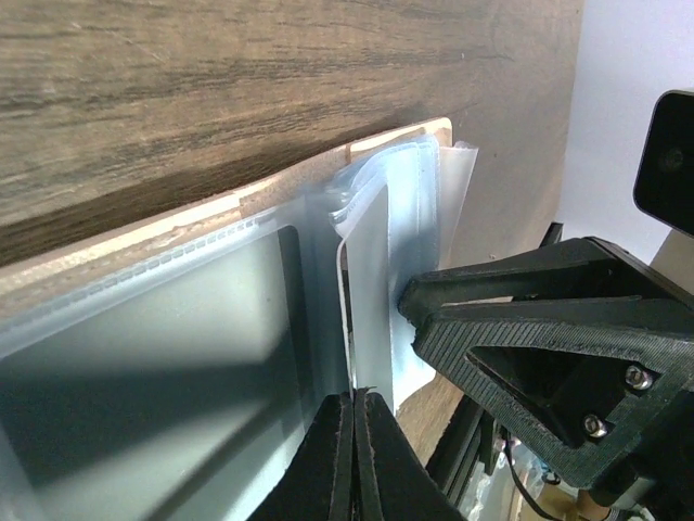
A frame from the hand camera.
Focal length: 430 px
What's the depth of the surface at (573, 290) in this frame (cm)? Estimated at 15.6 cm.
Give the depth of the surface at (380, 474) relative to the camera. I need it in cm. 5.9 cm or so.
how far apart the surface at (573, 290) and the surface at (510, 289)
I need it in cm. 2.6 cm
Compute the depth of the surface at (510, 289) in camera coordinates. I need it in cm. Maybe 14.9 cm.
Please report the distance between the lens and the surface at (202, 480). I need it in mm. That's 83 mm.
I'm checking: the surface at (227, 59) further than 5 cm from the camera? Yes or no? yes
